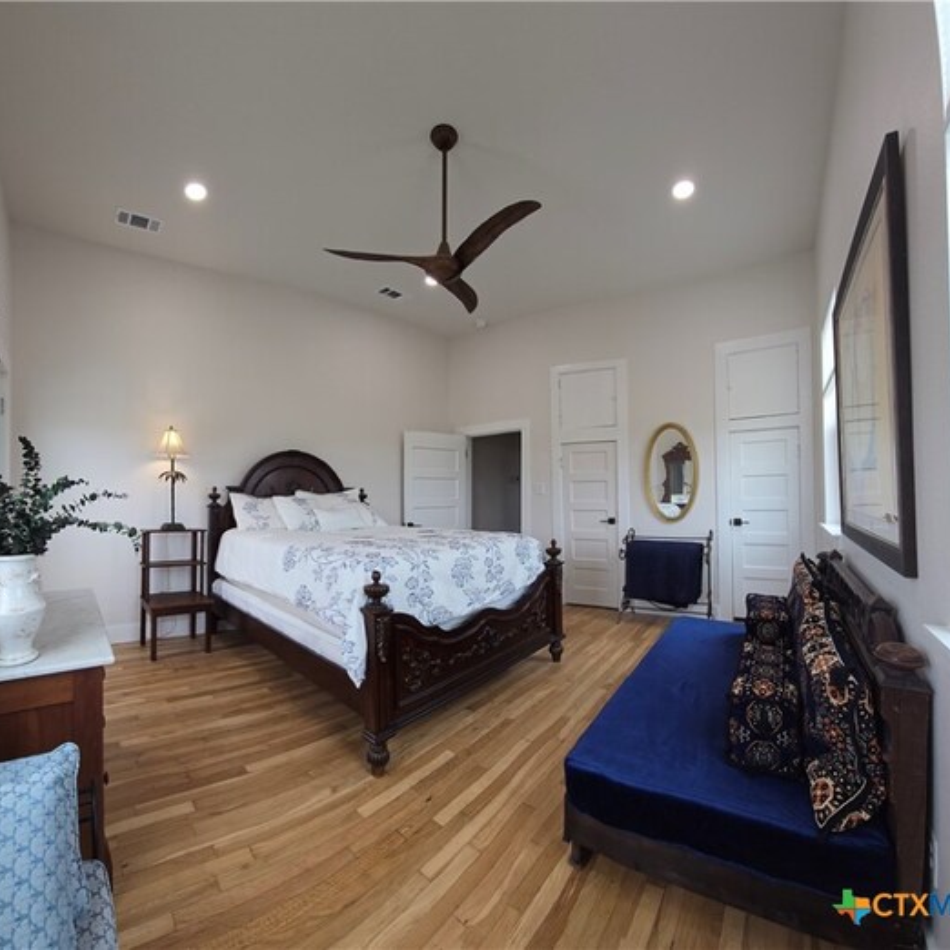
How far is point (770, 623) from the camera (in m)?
2.295
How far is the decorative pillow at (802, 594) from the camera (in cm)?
223.6
